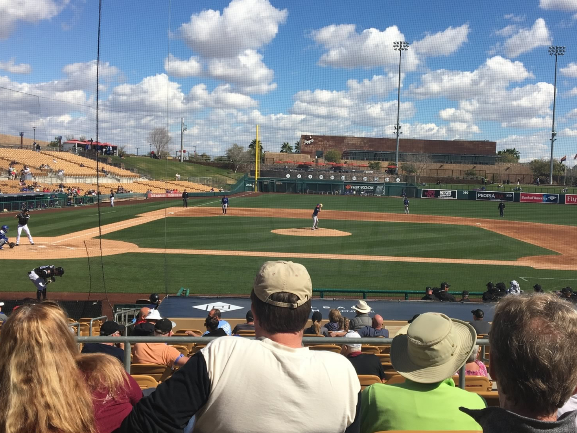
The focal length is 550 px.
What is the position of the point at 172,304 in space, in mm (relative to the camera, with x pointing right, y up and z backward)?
(-3147, -2408, -15248)

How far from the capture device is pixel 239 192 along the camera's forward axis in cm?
6897

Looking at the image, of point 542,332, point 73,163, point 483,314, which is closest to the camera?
point 542,332

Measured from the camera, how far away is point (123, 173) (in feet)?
205

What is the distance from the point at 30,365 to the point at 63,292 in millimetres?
16611

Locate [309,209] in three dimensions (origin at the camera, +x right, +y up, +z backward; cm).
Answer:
(189, 65, -4885)

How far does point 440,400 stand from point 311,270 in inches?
764

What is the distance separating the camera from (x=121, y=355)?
5.58 m

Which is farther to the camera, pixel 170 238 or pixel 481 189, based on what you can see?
pixel 481 189

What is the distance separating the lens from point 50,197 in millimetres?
42314

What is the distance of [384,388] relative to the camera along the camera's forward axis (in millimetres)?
2640

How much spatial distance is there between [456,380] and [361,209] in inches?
1805

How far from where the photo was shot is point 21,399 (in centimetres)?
256

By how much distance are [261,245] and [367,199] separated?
126ft

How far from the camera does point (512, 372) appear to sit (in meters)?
1.69

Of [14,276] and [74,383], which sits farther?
[14,276]

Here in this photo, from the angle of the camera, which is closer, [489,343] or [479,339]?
[489,343]

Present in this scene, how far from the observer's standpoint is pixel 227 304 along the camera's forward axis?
15503 millimetres

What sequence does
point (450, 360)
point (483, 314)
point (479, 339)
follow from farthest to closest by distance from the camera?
1. point (483, 314)
2. point (479, 339)
3. point (450, 360)

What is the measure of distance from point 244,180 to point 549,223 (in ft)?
132

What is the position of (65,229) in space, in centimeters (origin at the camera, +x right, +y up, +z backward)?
(-1229, -70, -3127)

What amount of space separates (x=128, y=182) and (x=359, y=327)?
177ft

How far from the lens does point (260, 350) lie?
8.22 ft
